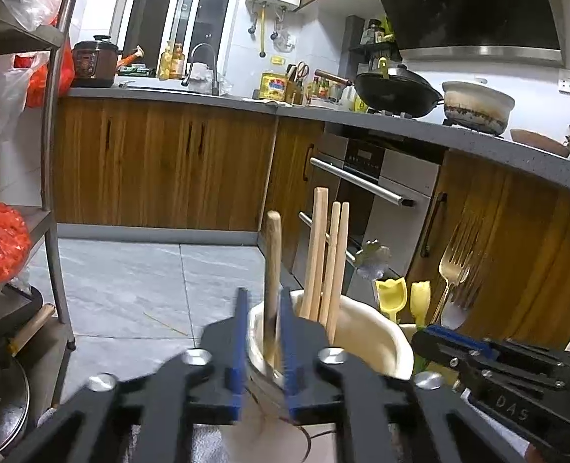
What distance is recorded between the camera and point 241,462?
12.9 centimetres

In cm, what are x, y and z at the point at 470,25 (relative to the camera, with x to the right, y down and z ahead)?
(75.9, -79.8, 84.3)

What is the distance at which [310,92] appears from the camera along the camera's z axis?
5.771 ft

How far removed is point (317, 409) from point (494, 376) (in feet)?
0.360

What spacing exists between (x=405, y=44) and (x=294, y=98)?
79.4cm

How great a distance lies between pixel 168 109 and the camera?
129.9 centimetres

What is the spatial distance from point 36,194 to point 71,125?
388 millimetres

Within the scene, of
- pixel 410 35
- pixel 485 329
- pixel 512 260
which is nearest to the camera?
pixel 512 260

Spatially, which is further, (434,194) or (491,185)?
(434,194)

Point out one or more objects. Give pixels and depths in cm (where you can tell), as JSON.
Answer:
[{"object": "oven", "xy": [369, 181]}, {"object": "wooden chopstick", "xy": [272, 275]}, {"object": "tall cream vase", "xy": [284, 446], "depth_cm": 11.2}, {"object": "metal shelf rack", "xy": [47, 175], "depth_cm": 56.3}]

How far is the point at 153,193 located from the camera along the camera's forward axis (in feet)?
4.703

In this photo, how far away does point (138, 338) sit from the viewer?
902 mm

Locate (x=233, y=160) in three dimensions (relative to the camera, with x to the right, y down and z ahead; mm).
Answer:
(-258, -362, 1520)

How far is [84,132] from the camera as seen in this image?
1.180m

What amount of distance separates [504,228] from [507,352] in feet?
1.300

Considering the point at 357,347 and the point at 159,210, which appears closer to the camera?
the point at 357,347

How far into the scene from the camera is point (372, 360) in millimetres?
154

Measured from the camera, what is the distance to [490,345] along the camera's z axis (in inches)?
6.59
